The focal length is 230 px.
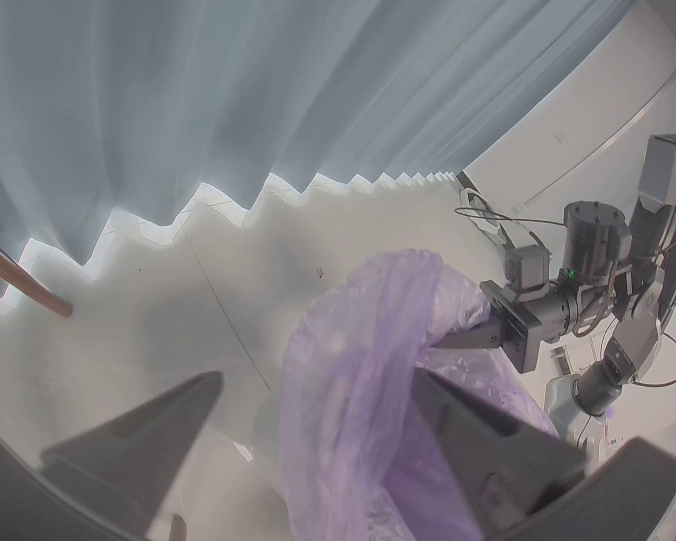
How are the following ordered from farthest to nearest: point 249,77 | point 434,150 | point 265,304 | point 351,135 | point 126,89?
1. point 434,150
2. point 351,135
3. point 265,304
4. point 249,77
5. point 126,89

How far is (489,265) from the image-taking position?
4.734 feet

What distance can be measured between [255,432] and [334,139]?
68.5 cm

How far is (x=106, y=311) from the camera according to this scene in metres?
0.320

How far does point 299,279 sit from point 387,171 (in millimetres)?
726

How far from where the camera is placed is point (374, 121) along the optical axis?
2.004ft

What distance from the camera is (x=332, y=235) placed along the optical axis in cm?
74.7

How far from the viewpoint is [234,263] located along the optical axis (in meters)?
0.525

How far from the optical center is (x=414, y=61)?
0.440 meters

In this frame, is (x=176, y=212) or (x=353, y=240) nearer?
(x=176, y=212)

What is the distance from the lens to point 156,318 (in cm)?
37.6

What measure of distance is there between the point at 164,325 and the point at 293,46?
1.782 ft

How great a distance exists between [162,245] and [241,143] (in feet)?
0.954

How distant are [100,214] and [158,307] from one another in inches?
8.92

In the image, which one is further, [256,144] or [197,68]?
[256,144]

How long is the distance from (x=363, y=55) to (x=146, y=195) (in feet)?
1.702

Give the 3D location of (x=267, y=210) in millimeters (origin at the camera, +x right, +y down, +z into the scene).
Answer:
(-204, -174, 646)

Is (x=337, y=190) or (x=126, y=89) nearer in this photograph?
(x=126, y=89)

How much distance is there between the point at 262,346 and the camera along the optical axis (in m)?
0.477

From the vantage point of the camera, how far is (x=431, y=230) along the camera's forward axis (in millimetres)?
1163

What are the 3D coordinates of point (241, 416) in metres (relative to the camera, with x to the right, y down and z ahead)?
(-0.180, 0.287, 0.390)

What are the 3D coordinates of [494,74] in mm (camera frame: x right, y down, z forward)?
(600, -700, 604)

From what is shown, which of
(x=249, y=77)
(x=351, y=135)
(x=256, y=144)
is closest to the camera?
(x=249, y=77)
